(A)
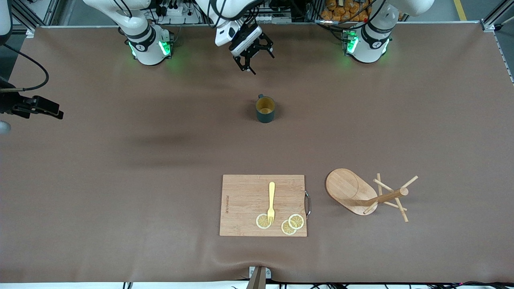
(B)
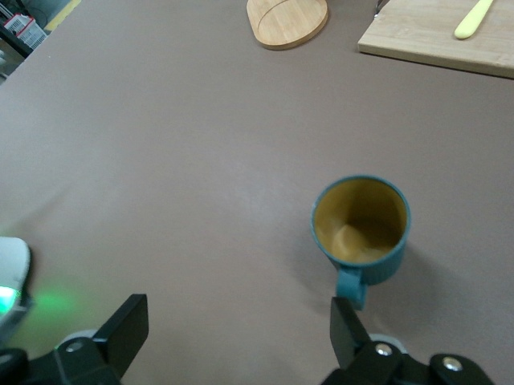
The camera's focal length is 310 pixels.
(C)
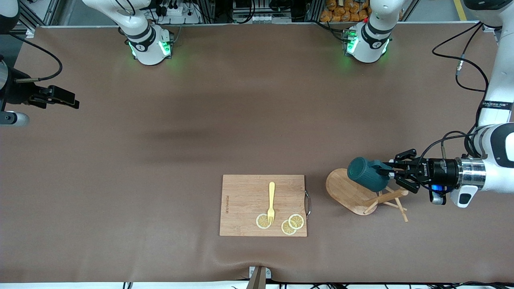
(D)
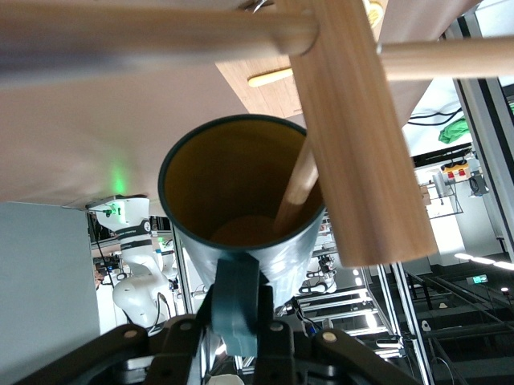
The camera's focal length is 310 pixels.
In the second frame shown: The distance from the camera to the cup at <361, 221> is 35.4 cm.
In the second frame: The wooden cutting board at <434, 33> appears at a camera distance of 42.2 cm.
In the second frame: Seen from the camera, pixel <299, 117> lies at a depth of 46.3 cm.
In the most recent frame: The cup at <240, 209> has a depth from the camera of 22.8 cm.
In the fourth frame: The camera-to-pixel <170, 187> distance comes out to 16.1 cm.
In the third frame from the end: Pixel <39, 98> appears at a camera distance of 80.1 cm.
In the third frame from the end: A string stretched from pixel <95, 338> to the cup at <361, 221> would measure 29.8 cm.
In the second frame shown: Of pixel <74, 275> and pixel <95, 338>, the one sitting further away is pixel <74, 275>.
